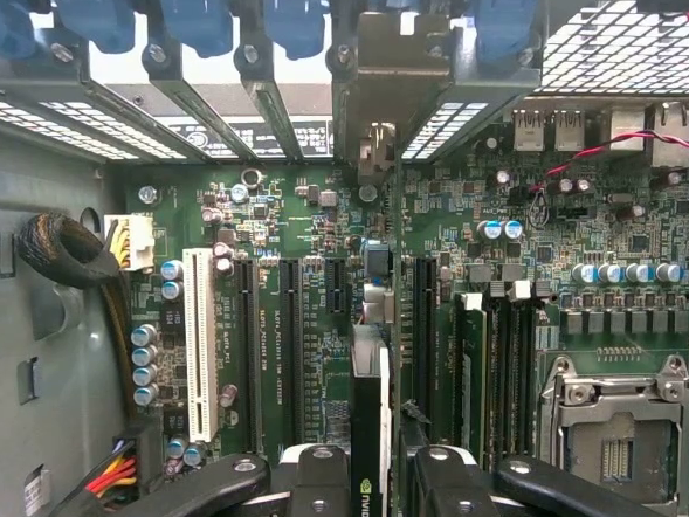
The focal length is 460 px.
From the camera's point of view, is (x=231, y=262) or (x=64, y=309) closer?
(x=64, y=309)

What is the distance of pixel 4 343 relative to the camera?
0.471 ft

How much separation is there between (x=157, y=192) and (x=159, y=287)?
43 millimetres

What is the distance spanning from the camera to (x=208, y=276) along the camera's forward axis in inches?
8.07

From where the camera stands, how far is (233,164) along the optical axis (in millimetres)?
210

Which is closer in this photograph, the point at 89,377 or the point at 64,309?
the point at 64,309

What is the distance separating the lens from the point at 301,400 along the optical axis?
8.40 inches

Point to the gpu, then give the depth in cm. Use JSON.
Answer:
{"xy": [371, 433], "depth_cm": 12.4}

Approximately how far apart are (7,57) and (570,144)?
0.644ft

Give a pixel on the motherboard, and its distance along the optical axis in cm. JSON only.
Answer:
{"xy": [316, 325], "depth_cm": 21.5}

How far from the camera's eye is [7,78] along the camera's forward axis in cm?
10.2

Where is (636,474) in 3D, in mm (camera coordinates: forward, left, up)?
(218, -143, -106)

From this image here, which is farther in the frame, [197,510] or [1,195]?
[1,195]

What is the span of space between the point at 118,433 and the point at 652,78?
0.261 meters

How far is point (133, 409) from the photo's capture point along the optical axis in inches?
8.30

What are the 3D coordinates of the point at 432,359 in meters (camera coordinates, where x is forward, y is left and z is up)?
(0.212, -0.041, -0.047)

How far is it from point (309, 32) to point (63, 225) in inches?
4.62

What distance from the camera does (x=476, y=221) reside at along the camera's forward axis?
0.214 metres

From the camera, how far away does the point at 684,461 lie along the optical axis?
219mm
